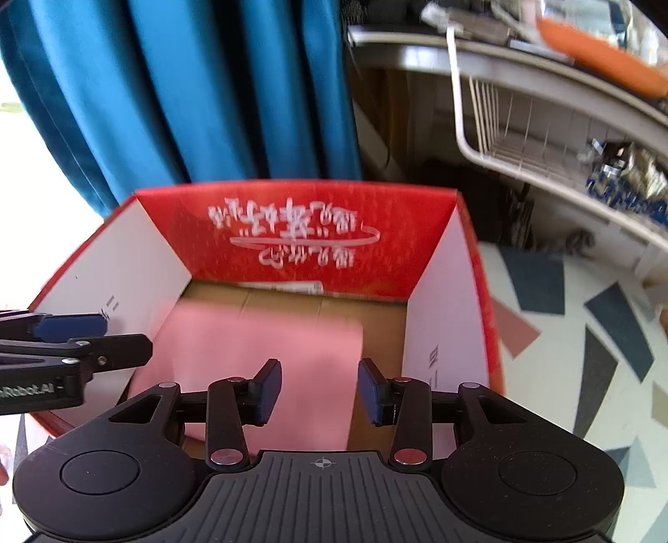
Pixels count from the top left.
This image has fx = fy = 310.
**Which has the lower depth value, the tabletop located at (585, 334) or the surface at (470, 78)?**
surface at (470, 78)

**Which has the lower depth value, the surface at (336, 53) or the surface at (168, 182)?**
surface at (336, 53)

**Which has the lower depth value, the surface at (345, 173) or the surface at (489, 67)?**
surface at (489, 67)

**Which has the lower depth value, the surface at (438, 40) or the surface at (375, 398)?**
surface at (375, 398)

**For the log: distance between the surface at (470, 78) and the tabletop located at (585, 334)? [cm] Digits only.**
28.2

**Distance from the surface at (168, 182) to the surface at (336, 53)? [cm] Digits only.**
28.1

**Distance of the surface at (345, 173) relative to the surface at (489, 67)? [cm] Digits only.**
19.6

